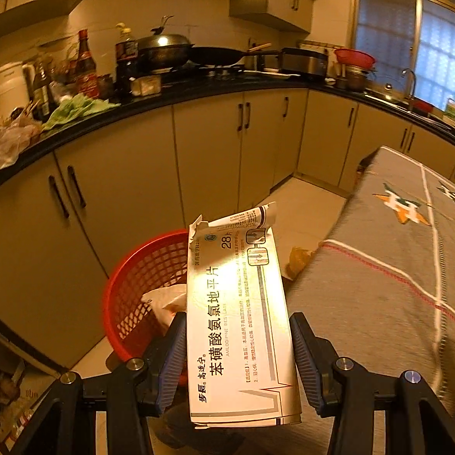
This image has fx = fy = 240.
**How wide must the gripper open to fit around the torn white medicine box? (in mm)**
49 mm.

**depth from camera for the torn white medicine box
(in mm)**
110 mm.

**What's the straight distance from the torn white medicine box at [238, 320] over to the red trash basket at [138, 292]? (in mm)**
240 mm.

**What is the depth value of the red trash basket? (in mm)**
304 mm.

